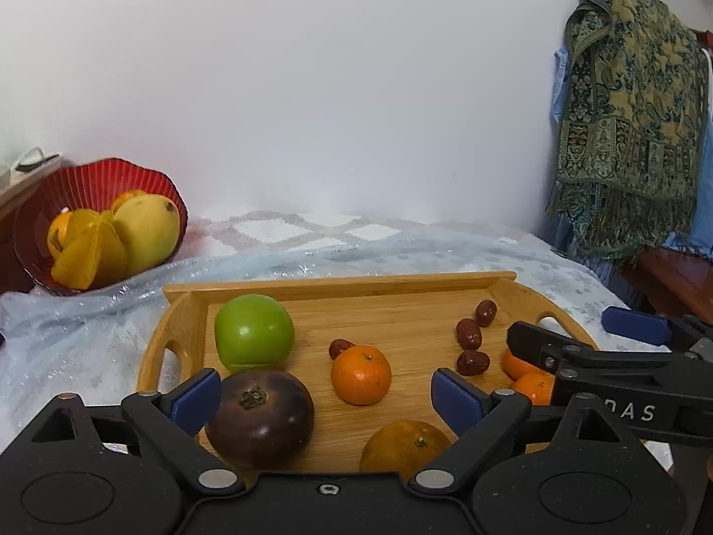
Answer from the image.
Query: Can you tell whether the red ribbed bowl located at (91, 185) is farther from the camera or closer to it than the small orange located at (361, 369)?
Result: farther
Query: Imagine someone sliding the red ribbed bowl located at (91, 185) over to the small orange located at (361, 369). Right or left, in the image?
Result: right
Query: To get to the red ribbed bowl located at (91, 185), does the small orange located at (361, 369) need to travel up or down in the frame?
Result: up
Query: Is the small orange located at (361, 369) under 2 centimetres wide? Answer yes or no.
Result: No.
